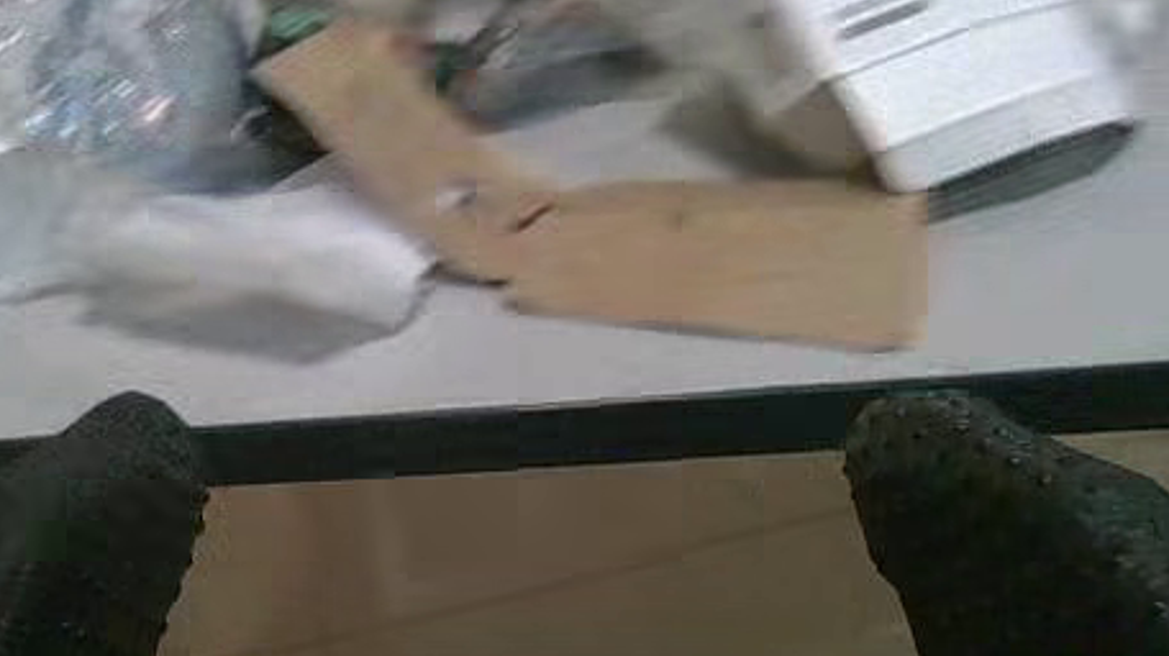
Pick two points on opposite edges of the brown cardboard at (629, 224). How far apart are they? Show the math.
Actual span: about 14.1 cm
Edge pixels: (303, 121), (924, 317)
Apparent span = sqrt((924 - 303)^2 + (317 - 121)^2) = 651 px
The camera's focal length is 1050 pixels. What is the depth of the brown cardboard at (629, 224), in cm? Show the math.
Depth = focal length * actual span / apparent span = 1050 * 14.1 / 651 = 22.7 cm
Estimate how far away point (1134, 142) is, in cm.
25.8
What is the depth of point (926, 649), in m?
0.088
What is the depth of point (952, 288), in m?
0.220
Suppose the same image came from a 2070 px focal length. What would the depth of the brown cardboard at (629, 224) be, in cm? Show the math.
Depth = focal length * actual span / apparent span = 2070 * 14.1 / 651 = 44.8 cm
